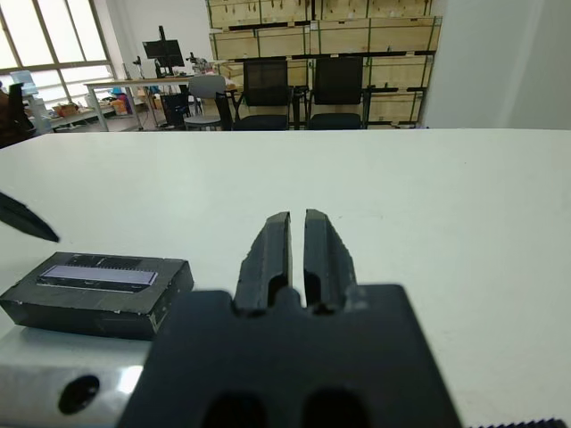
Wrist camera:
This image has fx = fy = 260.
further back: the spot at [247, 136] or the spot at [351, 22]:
the spot at [351, 22]
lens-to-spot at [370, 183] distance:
0.4 metres
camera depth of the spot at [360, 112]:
2.5 metres
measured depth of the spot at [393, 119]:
2.6 metres
